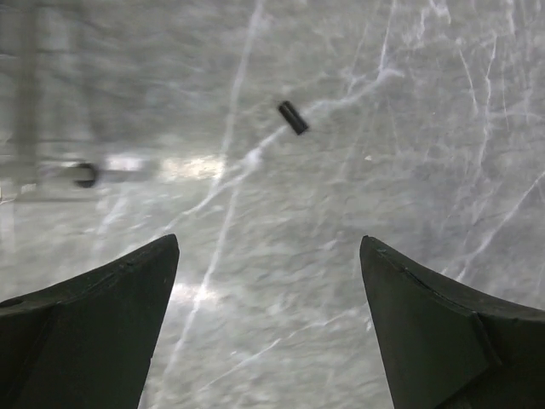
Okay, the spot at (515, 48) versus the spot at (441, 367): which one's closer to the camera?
The spot at (441, 367).

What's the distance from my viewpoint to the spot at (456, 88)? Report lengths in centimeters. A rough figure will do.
29cm.

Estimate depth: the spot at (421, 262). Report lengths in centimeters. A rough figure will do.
30cm.

